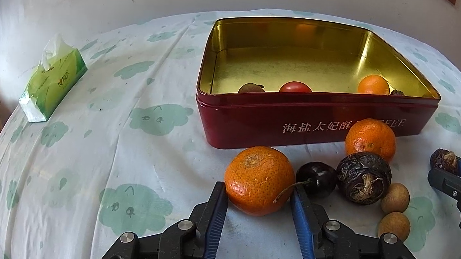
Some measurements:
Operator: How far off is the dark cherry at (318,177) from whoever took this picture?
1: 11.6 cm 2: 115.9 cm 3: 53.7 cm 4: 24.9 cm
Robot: 1: 11.6 cm
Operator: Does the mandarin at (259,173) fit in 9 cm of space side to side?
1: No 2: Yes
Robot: 2: Yes
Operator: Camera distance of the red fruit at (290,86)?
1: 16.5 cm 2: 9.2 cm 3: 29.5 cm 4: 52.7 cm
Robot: 1: 16.5 cm
